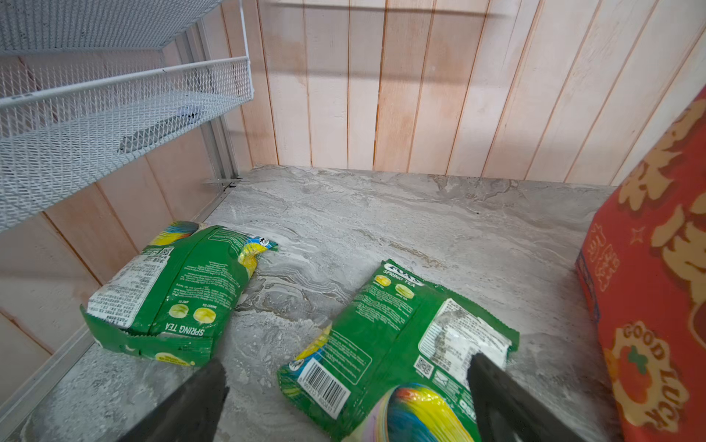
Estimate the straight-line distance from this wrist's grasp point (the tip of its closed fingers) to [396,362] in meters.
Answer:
0.10

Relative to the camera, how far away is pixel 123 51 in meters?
0.28

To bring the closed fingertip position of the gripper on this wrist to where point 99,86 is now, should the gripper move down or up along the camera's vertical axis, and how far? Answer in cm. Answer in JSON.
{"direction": "up", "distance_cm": 12.9}

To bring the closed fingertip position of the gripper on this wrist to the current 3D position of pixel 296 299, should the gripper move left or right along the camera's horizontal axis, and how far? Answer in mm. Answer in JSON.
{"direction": "left", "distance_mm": 50}

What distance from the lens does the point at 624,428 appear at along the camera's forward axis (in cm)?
16.5

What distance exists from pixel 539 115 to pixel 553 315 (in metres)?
0.32

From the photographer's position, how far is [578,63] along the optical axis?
1.197ft

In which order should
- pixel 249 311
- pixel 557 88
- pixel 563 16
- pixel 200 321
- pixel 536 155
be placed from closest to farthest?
1. pixel 200 321
2. pixel 249 311
3. pixel 563 16
4. pixel 557 88
5. pixel 536 155

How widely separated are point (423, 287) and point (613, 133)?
45.0cm

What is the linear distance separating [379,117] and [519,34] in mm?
221

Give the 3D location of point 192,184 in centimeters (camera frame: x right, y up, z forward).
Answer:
(-26.5, 6.9, 42.5)

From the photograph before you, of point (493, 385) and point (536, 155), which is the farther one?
point (536, 155)

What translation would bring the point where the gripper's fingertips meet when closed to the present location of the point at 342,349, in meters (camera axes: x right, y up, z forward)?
(-0.002, -0.034, 0.090)

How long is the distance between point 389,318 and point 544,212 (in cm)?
33.2

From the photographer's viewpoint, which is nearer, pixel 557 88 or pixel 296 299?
pixel 296 299

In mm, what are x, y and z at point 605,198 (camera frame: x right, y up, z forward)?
(433, 47, 413)

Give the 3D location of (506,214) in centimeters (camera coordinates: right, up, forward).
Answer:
(24.2, 1.9, 37.3)

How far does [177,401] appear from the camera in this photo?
2.81 inches

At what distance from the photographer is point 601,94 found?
380 mm

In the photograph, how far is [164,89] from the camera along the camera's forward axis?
235 millimetres

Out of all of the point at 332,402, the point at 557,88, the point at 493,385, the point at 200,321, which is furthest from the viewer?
the point at 557,88

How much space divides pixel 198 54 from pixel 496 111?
0.48 m

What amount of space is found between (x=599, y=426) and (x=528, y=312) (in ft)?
0.28

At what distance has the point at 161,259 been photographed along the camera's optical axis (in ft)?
0.76

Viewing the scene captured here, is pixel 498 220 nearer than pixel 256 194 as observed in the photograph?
Yes

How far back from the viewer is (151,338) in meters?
0.18

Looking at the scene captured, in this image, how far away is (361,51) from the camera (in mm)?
384
